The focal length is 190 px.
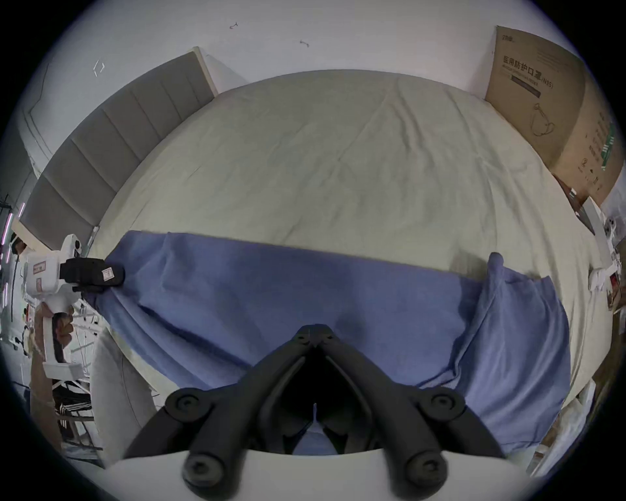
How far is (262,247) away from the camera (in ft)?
0.613

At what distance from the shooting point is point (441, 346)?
119mm

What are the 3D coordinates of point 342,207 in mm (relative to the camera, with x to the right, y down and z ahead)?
(31, -47, 194)

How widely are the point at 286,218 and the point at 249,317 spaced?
0.360 feet

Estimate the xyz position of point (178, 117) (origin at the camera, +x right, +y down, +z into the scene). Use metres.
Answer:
(-0.650, -0.643, 0.579)

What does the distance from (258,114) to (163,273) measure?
0.421m

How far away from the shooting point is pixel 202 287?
17.7cm

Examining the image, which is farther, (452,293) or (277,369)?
(452,293)

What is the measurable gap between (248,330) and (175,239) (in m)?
0.169

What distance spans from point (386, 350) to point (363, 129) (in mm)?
321

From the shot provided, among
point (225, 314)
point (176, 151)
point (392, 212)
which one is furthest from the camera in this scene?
point (176, 151)

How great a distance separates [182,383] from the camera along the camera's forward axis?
134 mm

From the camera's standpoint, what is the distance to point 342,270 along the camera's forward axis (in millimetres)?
163

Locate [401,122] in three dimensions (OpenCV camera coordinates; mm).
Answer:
(168, -241, 269)

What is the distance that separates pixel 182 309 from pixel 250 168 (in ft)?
0.708

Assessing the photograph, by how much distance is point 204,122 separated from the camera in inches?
18.28

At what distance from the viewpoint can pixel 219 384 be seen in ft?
0.434

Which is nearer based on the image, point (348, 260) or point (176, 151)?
point (348, 260)

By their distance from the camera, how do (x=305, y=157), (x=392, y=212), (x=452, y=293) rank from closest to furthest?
(x=452, y=293) < (x=392, y=212) < (x=305, y=157)

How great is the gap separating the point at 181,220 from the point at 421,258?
0.315 metres

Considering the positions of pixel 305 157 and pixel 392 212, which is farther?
pixel 305 157

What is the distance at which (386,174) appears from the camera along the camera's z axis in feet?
0.686

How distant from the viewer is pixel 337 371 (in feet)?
0.206
